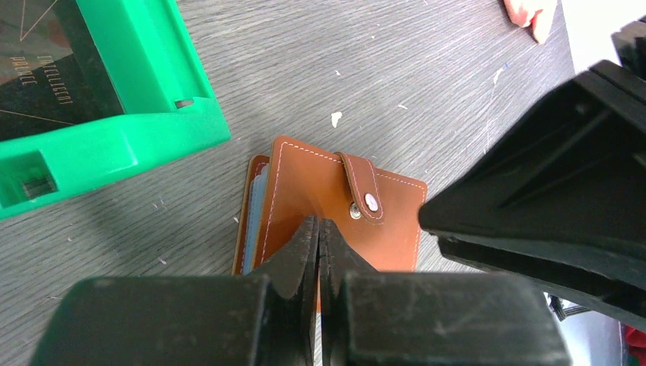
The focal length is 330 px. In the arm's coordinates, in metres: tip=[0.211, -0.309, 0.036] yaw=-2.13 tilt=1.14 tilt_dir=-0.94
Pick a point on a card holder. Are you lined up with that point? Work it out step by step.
Card holder: at (321, 191)
Going straight down, the gripper lands at: (288, 225)
Error right in the picture ≈ 0.002 m
Error up in the picture ≈ 0.015 m
Picture right, in the arm's axes = (cos(yaw), sin(yaw)) = (cos(-2.13), sin(-2.13)) = (-0.531, -0.848)
Picture up, in the arm's axes = (-sin(yaw), cos(yaw)) = (0.848, -0.531)
Move = error right × picture right + error up × picture up = 0.002 × (-0.531, -0.848) + 0.015 × (0.848, -0.531) = (0.012, -0.010) m
Goal = tip + move = (0.211, -0.309) + (0.012, -0.010) = (0.223, -0.319) m
Length of the move = √(0.012² + (-0.010)²) = 0.016 m
Lined up (within 0.02 m)? 0.016 < 0.02, so yes
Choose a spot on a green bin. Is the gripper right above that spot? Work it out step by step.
Green bin: at (145, 130)
Going straight down, the gripper lands at: (288, 225)
Error right in the picture ≈ -0.081 m
Error up in the picture ≈ 0.016 m
Picture right, in the arm's axes = (cos(yaw), sin(yaw)) = (cos(-2.13), sin(-2.13)) = (-0.531, -0.848)
Picture up, in the arm's axes = (-sin(yaw), cos(yaw)) = (0.848, -0.531)
Move = error right × picture right + error up × picture up = -0.081 × (-0.531, -0.848) + 0.016 × (0.848, -0.531) = (0.057, 0.060) m
Goal = tip + move = (0.211, -0.309) + (0.057, 0.060) = (0.268, -0.249) m
Length of the move = √(0.057² + 0.060²) = 0.083 m
Lined up (within 0.02 m)? 0.083 ≥ 0.02, so no
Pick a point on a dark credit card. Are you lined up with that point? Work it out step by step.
Dark credit card: at (42, 72)
Going straight down, the gripper lands at: (288, 225)
Error right in the picture ≈ -0.100 m
Error up in the picture ≈ 0.043 m
Picture right, in the arm's axes = (cos(yaw), sin(yaw)) = (cos(-2.13), sin(-2.13)) = (-0.531, -0.848)
Picture up, in the arm's axes = (-sin(yaw), cos(yaw)) = (0.848, -0.531)
Move = error right × picture right + error up × picture up = -0.100 × (-0.531, -0.848) + 0.043 × (0.848, -0.531) = (0.090, 0.062) m
Goal = tip + move = (0.211, -0.309) + (0.090, 0.062) = (0.301, -0.247) m
Length of the move = √(0.090² + 0.062²) = 0.109 m
Lined up (within 0.02 m)? 0.109 ≥ 0.02, so no
